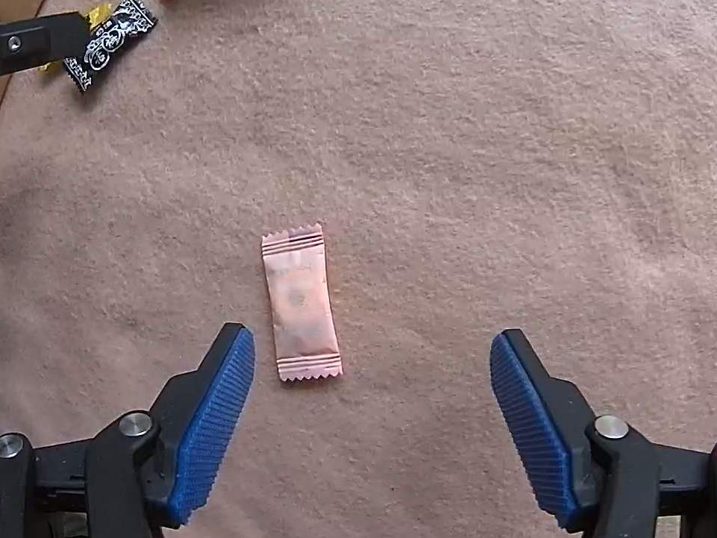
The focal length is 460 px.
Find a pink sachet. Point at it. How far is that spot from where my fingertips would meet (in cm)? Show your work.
Where the fingertips would meet: pixel (371, 344), depth ≈ 12.9 cm
Pink sachet: pixel (304, 343), depth ≈ 14.6 cm
Ahead = object depth − fingertip depth = 14.6 − 12.9 = 1.7 cm
Right of the fingertips ≈ -2.2 cm
Down from the fingertips ≈ 0.5 cm
Straight-line distance = √(ahead² + right² + down²) = √(1.7² + (-2.2)² + 0.5²) = 2.8 cm
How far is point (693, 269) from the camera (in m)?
0.13
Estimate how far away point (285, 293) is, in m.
0.15
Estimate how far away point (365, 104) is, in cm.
16.0
